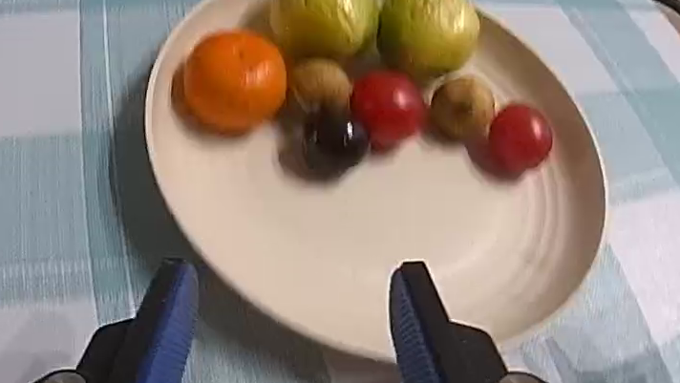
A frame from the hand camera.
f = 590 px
Which vertical direction in the frame gets the bright orange fruit at (237, 74) over to the wide cream plate at (310, 250)?
down

Move the bright orange fruit at (237, 74), not the camera: which way, horizontally, gets it centred in the image?
right

